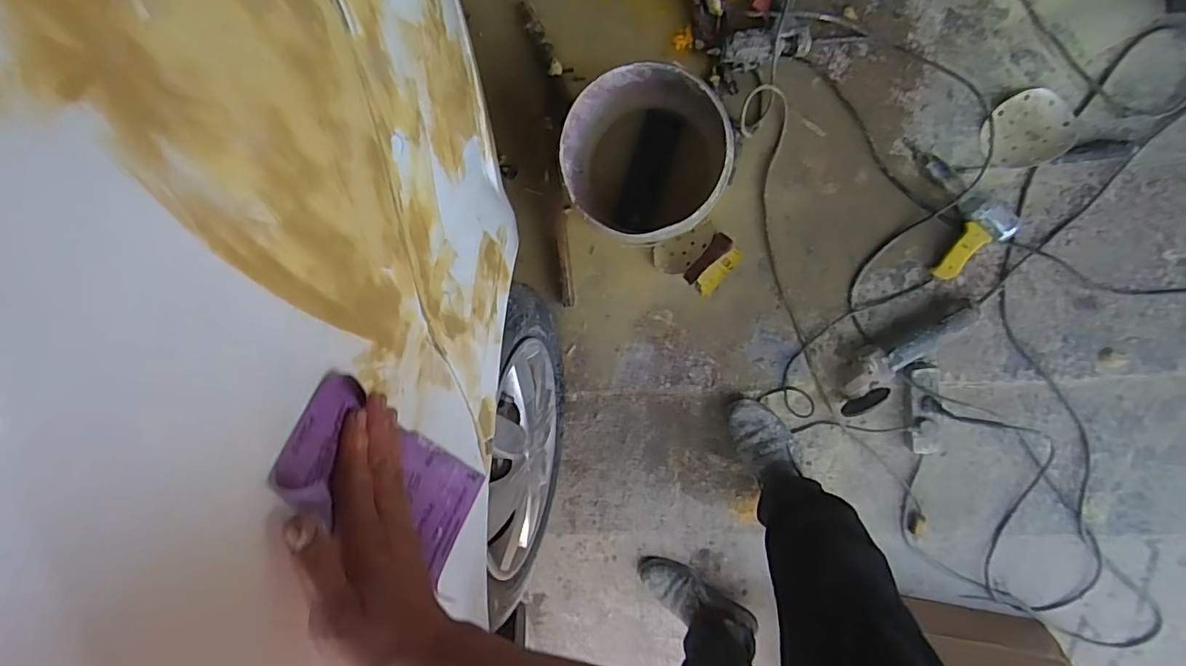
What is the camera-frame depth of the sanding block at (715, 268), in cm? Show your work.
Edge pixels: (732, 240), (693, 286)
Physical size across the view ≈ 11.4 cm
Size in pixels = √((732 - 693)² + (286 - 240)²) = 60 px
Focal length ≈ 560 px
Depth = focal length · physical size / size in pixels = 560 · 11.4 / 60 = 106.4 cm
